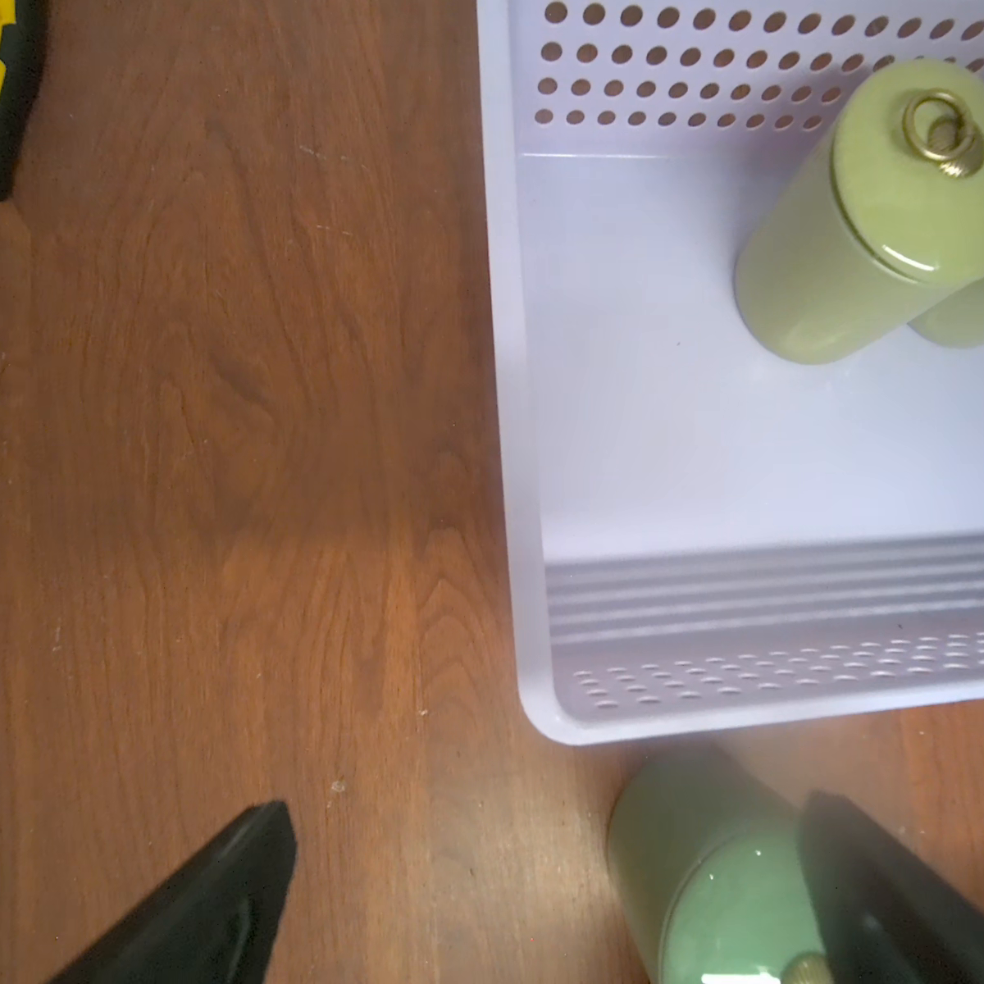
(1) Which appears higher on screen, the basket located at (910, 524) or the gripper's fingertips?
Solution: the basket located at (910, 524)
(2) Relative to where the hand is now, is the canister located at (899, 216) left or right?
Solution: right
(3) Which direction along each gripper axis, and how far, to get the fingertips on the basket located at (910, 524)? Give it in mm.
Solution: right by 181 millimeters, then down by 47 millimeters, then forward by 181 millimeters
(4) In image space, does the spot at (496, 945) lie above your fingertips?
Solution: no
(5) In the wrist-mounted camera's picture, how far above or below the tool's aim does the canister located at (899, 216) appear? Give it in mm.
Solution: up by 85 millimeters
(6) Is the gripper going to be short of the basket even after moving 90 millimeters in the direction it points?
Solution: yes
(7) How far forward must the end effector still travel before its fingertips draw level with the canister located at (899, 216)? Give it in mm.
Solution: 154 millimeters
